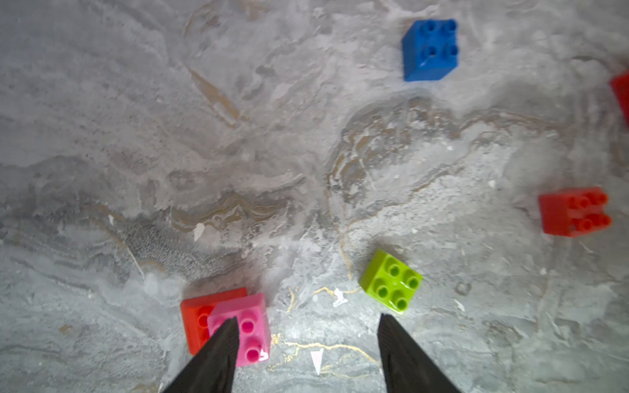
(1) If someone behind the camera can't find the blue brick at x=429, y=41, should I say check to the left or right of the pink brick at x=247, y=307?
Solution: right
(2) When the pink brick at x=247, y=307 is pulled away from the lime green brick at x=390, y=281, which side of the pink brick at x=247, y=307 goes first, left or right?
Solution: left
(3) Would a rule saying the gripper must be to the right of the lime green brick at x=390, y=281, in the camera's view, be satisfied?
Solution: no
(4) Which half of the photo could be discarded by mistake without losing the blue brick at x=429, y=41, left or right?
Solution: left
